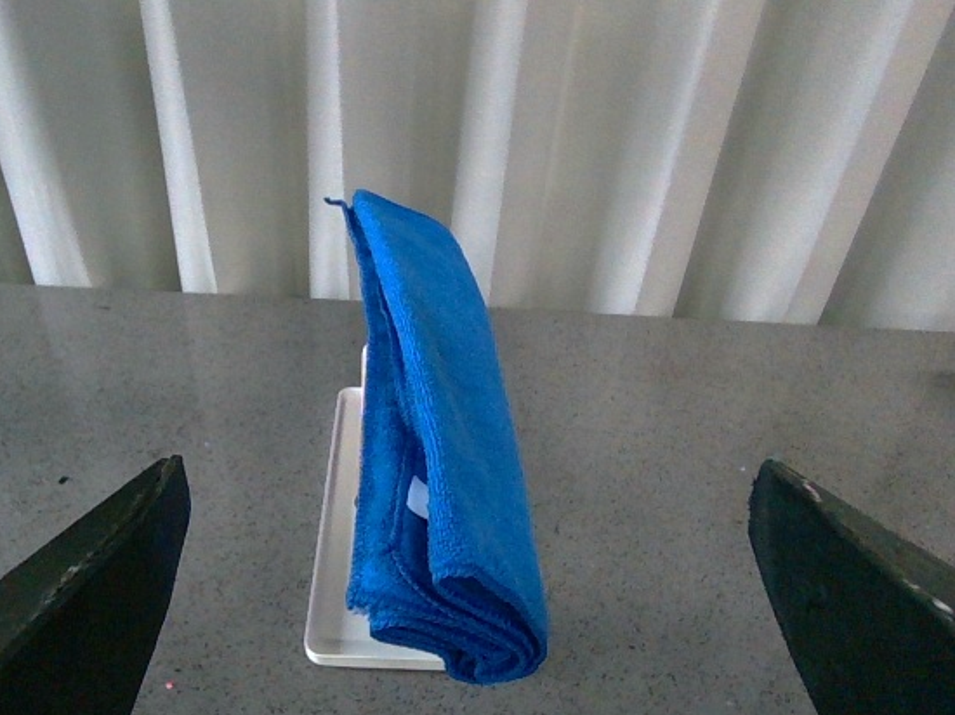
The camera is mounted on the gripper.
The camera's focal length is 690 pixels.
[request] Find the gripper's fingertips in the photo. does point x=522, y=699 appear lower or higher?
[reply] lower
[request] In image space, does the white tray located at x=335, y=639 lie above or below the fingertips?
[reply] below
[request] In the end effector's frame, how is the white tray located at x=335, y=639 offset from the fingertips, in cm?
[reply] left by 4.4 cm / down by 26.9 cm / forward by 17.5 cm
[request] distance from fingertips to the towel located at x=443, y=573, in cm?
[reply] 16.1 cm
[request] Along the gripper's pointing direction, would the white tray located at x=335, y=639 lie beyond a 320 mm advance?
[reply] no
